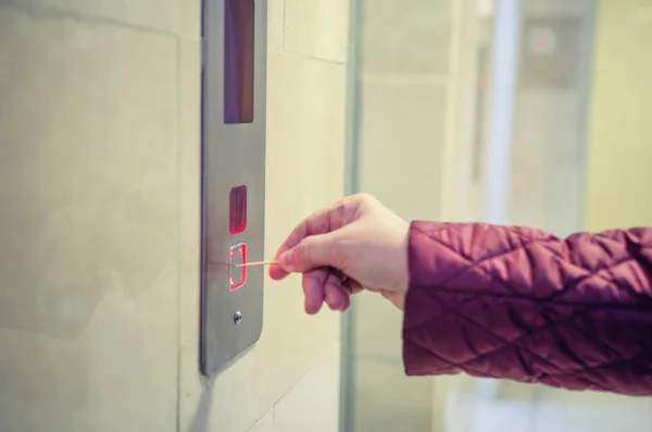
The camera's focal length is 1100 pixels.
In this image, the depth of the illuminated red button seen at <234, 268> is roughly 1014 millimeters.
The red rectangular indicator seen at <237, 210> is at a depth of 1012 millimeters.
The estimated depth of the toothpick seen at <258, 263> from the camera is 1018 millimeters.
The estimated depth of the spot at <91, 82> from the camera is 798 millimeters.
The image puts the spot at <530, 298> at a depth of 876 millimeters.
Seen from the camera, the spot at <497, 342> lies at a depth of 890 millimeters.
